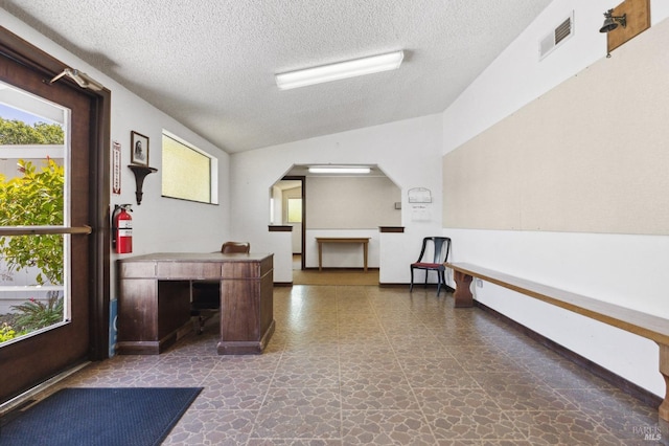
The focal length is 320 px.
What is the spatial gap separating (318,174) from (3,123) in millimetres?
6465

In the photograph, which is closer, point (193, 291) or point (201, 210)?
point (193, 291)

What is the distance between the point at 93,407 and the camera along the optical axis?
6.67ft

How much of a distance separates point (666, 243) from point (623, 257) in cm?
31

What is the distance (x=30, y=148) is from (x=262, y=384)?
2.39 meters

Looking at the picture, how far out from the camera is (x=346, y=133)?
607cm

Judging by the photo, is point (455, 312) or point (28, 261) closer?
point (28, 261)

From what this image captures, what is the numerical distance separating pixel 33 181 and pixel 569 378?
424 cm

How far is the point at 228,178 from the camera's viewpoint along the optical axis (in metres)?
6.09

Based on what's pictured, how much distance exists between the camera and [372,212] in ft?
27.3

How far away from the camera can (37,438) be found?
175 centimetres

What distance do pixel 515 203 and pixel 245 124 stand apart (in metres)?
3.67

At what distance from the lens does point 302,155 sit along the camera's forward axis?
20.1 ft

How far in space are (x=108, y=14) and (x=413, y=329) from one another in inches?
148

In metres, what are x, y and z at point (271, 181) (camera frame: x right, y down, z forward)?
(-1.22, -0.80, 6.14)

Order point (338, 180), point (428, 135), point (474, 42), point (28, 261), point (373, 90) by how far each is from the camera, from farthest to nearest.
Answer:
point (338, 180) → point (428, 135) → point (373, 90) → point (474, 42) → point (28, 261)

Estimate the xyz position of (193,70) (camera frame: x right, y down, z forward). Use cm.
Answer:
(-127, -138, 288)

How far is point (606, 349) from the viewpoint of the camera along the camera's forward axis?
2383mm

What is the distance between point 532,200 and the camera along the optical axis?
3250 mm

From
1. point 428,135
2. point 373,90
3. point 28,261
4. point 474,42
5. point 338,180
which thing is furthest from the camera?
point 338,180

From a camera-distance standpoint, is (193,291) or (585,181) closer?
(585,181)

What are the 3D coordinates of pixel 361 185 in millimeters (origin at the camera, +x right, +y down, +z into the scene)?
(701, -976, 8359)

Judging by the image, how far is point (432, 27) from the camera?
301 centimetres
